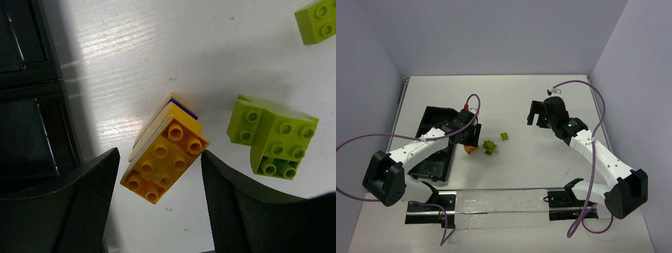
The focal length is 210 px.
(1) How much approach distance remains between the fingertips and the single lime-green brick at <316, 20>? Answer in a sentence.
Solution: I'd say 0.10 m.
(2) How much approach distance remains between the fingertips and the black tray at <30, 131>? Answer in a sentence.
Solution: I'd say 0.06 m.
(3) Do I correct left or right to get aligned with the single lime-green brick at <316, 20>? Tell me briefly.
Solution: Right, as far as I can tell.
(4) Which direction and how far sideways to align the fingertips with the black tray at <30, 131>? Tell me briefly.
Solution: Close to 0.14 m to the left.
